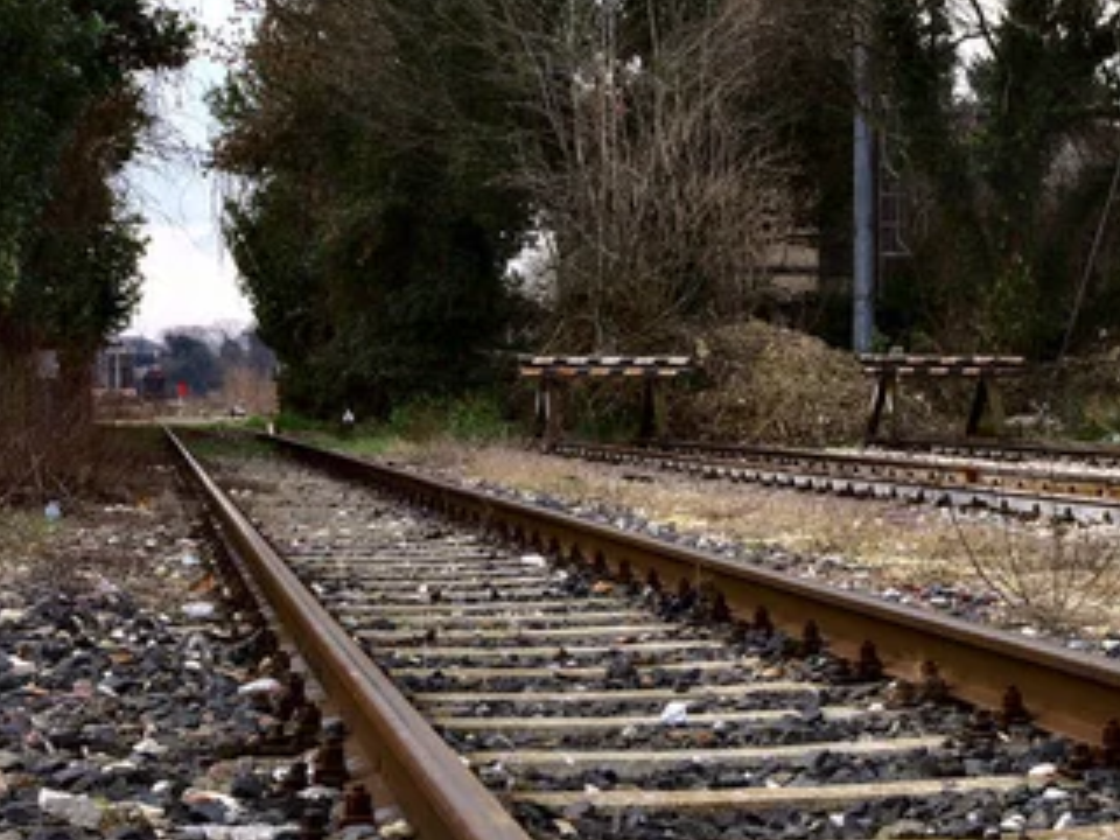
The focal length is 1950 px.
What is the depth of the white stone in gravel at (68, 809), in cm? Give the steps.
Endpoints: (36, 802), (101, 815)
Real size ≈ 15.8 cm
Size in the image = √((101 − 36)² + (815 − 802)²) = 66 px
Depth = focal length × real size ÷ size in the image = 1950 × 15.8 ÷ 66 = 466.8 cm
